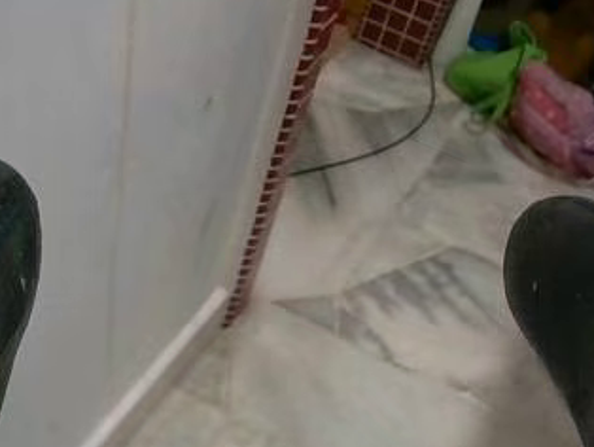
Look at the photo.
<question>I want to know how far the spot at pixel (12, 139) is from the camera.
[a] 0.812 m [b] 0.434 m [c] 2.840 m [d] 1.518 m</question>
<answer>[b]</answer>
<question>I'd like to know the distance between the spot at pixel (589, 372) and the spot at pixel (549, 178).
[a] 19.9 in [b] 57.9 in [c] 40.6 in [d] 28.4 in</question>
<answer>[b]</answer>
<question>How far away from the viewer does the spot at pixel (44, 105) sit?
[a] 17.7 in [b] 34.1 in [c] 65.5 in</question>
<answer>[a]</answer>
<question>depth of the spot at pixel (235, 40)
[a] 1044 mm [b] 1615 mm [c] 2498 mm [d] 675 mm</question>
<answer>[d]</answer>
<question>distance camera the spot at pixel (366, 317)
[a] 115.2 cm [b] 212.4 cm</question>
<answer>[a]</answer>
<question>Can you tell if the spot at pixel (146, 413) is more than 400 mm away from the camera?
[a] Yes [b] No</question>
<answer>[a]</answer>
